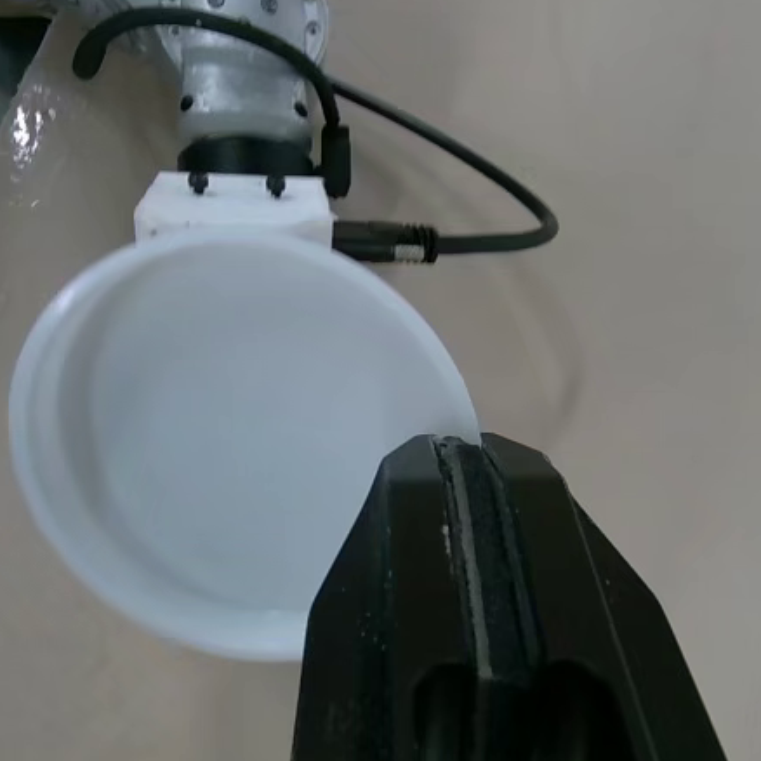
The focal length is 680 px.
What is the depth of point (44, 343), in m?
0.093
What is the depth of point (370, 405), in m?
0.104
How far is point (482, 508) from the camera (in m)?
0.071
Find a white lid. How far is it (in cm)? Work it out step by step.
Location: (223, 457)
Opposite edges: (88, 587), (352, 262)
Apparent size = sqrt((352 - 88)**2 + (587 - 262)**2) = 419 px
Real size ~ 6.1 cm
Distance = focal length * real size / apparent size = 680 * 6.1 / 419 = 9.9 cm
